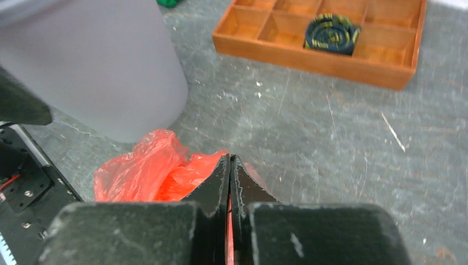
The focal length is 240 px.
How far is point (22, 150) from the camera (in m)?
0.438
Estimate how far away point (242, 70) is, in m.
0.465
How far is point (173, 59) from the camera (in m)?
0.381
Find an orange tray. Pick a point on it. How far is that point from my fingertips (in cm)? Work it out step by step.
Where the fingertips would meet: pixel (230, 160), depth ≈ 15.0 cm
Orange tray: pixel (259, 33), depth ≈ 43.8 cm
Ahead = object depth - fingertip depth = 43.8 - 15.0 = 28.8 cm
Right of the fingertips ≈ 5.0 cm
Down from the fingertips ≈ -20.1 cm
Distance = √(ahead² + right² + down²) = √(28.8² + 5.0² + (-20.1)²) = 35.5 cm
